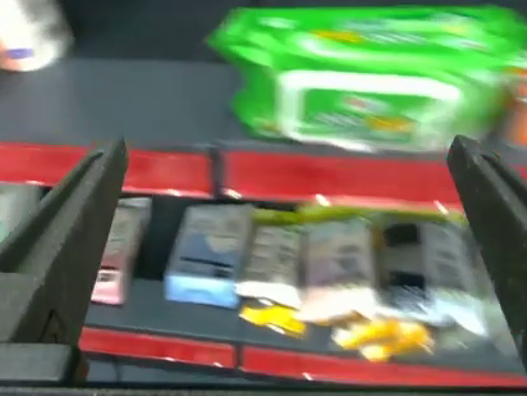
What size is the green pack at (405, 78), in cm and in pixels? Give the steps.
True size ≈ 17.8 cm
Endpoints: (244, 78), (511, 78)
Apparent size = 511 - 244 = 267 px
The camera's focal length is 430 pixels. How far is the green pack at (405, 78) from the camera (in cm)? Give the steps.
Depth = focal length · true size / apparent size = 430 · 17.8 / 267 = 28.7 cm
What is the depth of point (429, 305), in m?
0.57
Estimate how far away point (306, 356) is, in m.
0.62
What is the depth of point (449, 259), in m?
0.62
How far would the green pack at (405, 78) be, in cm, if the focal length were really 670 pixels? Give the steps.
Depth = focal length · true size / apparent size = 670 · 17.8 / 267 = 44.7 cm
